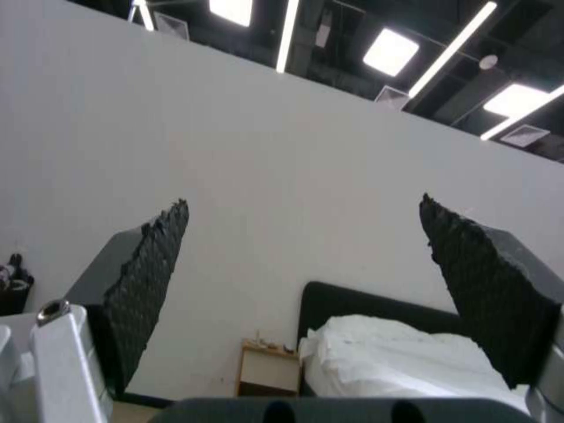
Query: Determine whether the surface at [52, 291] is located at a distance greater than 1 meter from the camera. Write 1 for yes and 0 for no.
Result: 1
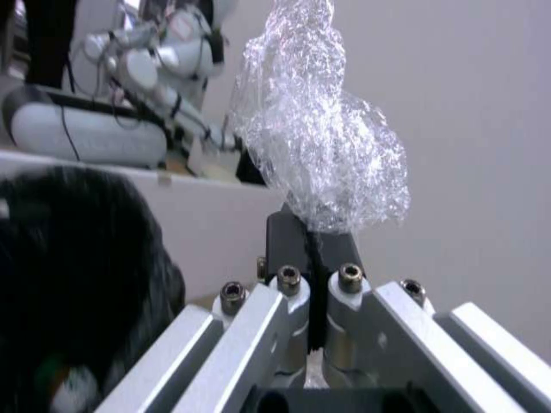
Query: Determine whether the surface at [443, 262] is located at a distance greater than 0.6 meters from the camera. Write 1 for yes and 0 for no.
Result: 1
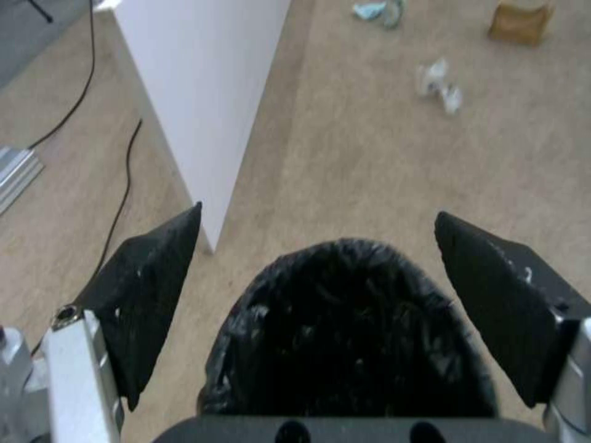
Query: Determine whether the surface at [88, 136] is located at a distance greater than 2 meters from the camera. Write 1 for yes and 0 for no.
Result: 0
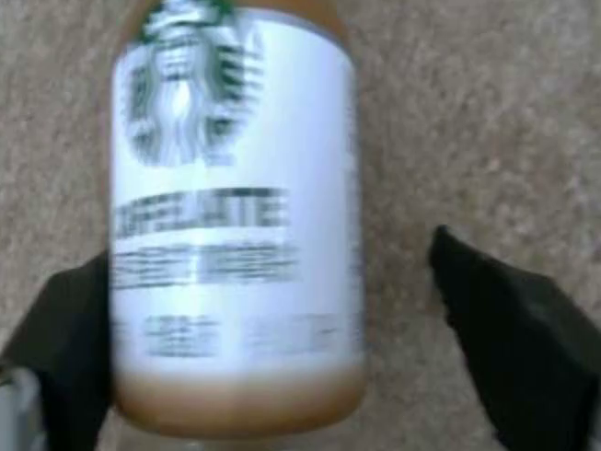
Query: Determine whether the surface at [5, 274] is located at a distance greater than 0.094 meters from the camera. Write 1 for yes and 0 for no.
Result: 1
